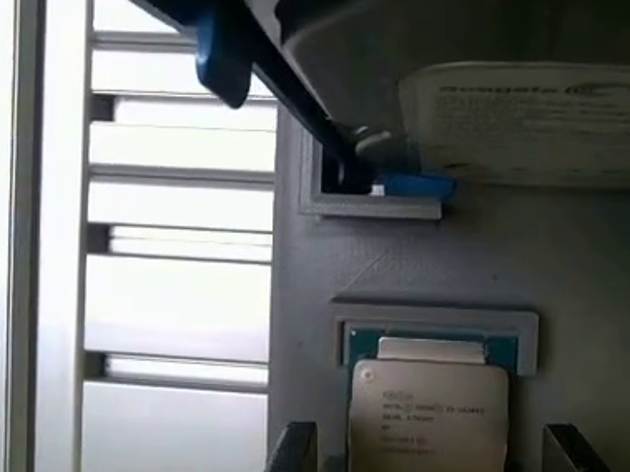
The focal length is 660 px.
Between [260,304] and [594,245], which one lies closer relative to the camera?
[594,245]

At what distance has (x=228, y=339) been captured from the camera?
19.8 centimetres

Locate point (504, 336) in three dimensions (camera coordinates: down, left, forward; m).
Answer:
(0.026, -0.050, 0.168)

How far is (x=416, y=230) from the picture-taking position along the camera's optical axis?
0.181 metres

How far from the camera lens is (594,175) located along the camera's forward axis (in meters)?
0.141

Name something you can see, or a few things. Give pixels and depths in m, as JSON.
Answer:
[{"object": "cpu", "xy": [428, 421], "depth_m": 0.167}]

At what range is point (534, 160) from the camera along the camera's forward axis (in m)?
0.124

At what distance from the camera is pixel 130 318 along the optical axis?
204mm

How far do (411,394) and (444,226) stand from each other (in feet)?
0.154

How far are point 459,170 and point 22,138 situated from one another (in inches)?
5.34

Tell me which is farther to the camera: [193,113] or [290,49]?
[193,113]

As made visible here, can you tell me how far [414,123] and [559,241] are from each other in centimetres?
9.9

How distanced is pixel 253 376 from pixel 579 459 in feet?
0.337

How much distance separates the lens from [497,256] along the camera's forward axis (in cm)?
17.8

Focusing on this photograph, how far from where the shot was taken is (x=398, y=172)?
0.161 metres

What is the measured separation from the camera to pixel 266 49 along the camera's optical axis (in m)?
0.071

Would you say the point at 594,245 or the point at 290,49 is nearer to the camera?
the point at 290,49

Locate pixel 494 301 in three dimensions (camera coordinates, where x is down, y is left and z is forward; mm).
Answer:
(18, -50, 178)
